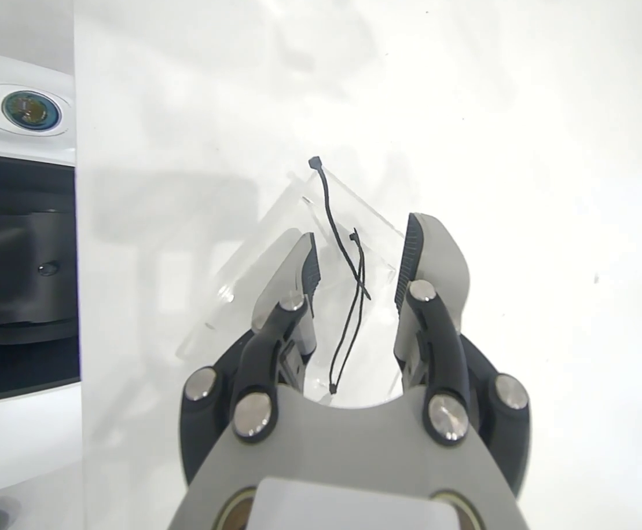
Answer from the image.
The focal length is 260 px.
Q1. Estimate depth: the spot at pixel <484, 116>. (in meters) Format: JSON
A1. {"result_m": 0.179}

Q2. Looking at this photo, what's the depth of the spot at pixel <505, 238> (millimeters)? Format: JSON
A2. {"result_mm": 201}

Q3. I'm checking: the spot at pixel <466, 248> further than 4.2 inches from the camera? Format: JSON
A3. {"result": true}

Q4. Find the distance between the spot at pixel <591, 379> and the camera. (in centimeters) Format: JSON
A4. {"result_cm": 25.4}

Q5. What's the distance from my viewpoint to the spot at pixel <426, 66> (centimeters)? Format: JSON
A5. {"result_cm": 16.0}

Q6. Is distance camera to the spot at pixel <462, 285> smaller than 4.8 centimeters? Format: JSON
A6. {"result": false}

